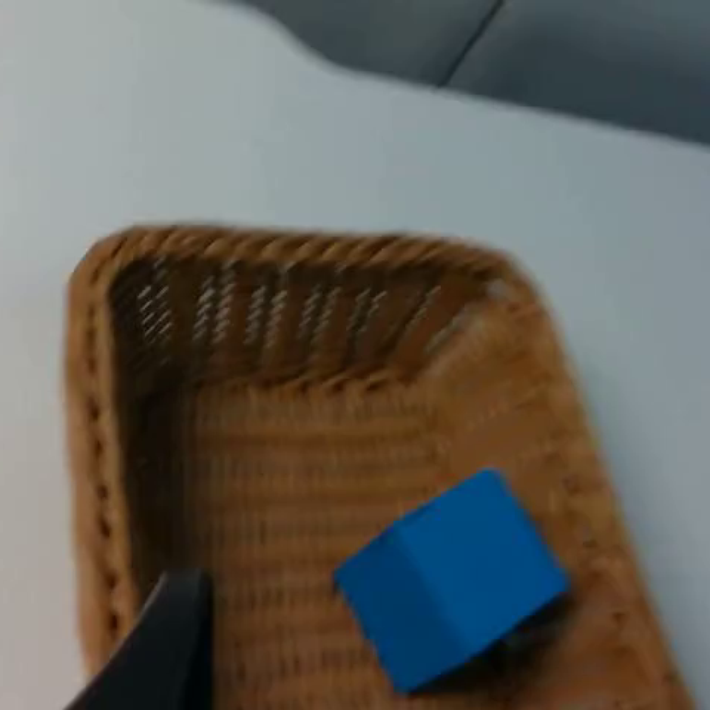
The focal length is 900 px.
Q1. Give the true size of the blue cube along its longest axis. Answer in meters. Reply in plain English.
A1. Around 0.074 metres, longest side.

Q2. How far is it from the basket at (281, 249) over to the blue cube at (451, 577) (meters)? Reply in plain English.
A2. My estimate is 0.134 metres.

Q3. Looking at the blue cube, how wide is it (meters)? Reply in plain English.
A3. About 0.050 metres across.

